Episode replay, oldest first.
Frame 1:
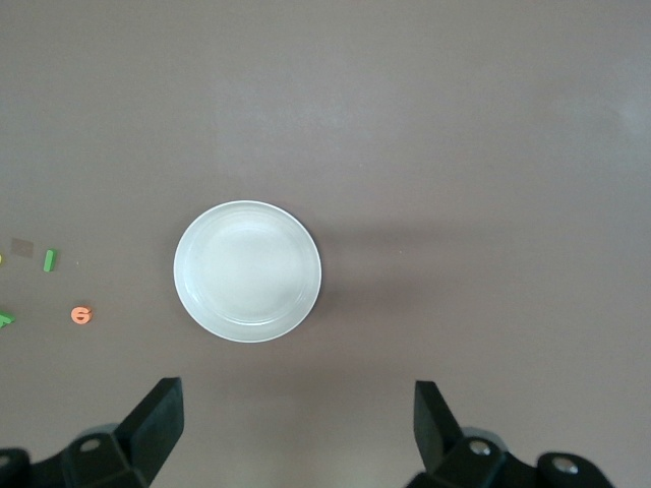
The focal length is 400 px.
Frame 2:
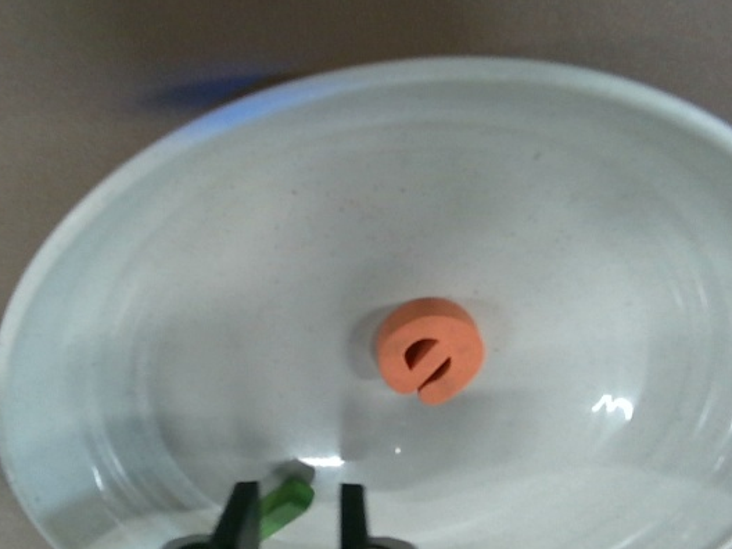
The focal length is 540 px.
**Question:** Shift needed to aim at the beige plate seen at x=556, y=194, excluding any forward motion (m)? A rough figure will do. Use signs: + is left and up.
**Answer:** -0.06, 0.09

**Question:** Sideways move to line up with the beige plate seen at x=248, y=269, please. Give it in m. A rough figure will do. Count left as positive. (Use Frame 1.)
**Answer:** 0.10

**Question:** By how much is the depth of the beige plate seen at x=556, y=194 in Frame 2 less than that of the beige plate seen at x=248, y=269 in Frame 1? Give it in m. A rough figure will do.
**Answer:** 0.44

